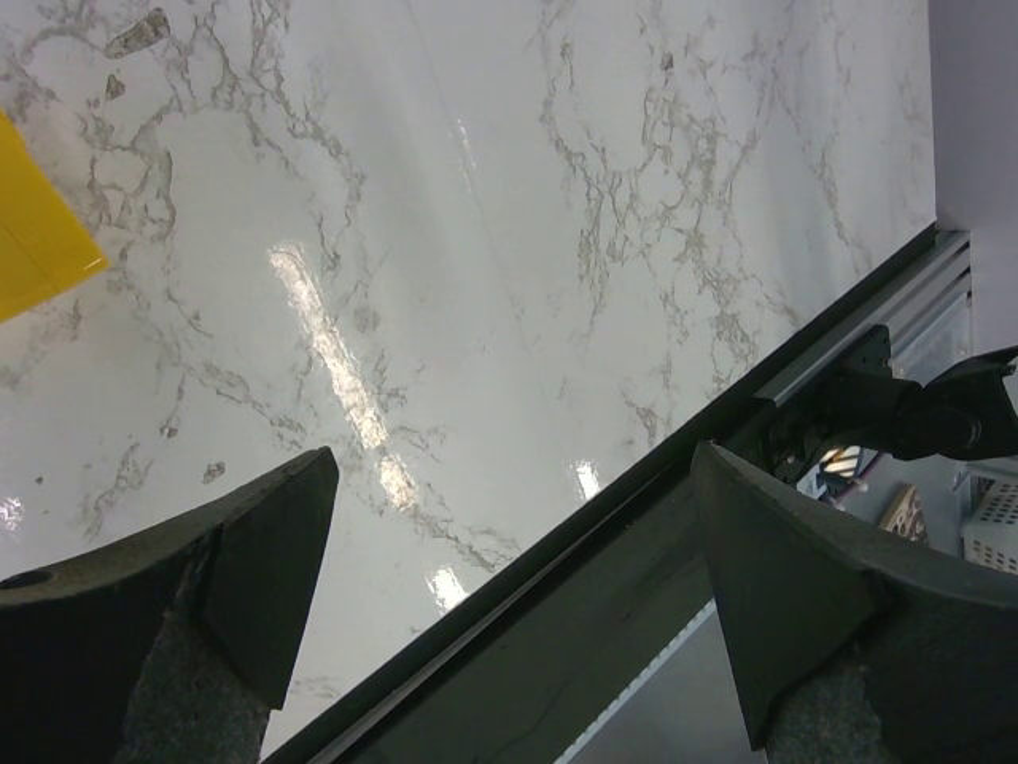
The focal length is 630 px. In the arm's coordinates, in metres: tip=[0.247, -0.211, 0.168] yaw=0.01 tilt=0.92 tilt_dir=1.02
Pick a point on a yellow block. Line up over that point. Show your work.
Yellow block: pixel (48, 250)
Going straight down, the gripper lands at: (313, 386)
Offset right in the image ≈ -0.089 m
Offset up in the image ≈ 0.053 m
Image right, in the arm's axes = (cos(yaw), sin(yaw)) = (cos(0.01), sin(0.01)) = (1.000, 0.010)
Image up, in the arm's axes = (-sin(yaw), cos(yaw)) = (-0.010, 1.000)
Move = offset right × image right + offset up × image up = -0.089 × (1.000, 0.010) + 0.053 × (-0.010, 1.000) = (-0.090, 0.052) m
Target = tip + move = (0.247, -0.211) + (-0.090, 0.052) = (0.157, -0.159) m
Length of the move = √((-0.090)² + 0.052²) = 0.104 m
Lined up to begin with (within 0.02 m)? 0.104 ≥ 0.02, so no
